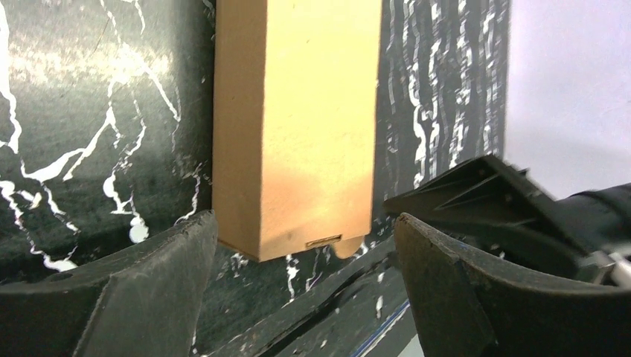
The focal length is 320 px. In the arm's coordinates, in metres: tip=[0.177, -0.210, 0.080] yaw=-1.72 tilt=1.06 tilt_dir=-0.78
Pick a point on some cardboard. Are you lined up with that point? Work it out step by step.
Cardboard: at (296, 50)
Where the gripper would land if lowered vertically: (282, 215)
Error right in the picture: about 0.008 m
Error up in the picture: about 0.081 m
Picture right, in the arm's axes = (cos(yaw), sin(yaw)) = (cos(-1.72), sin(-1.72)) = (-0.149, -0.989)
Picture up, in the arm's axes = (-sin(yaw), cos(yaw)) = (0.989, -0.149)
Move = error right * picture right + error up * picture up = 0.008 * (-0.149, -0.989) + 0.081 * (0.989, -0.149) = (0.079, -0.020) m
Target = tip + move = (0.177, -0.210) + (0.079, -0.020) = (0.256, -0.230) m
Length of the move = sqrt(0.079^2 + (-0.020)^2) = 0.081 m
Lined up (within 0.02 m)? 0.081 >= 0.02, so no
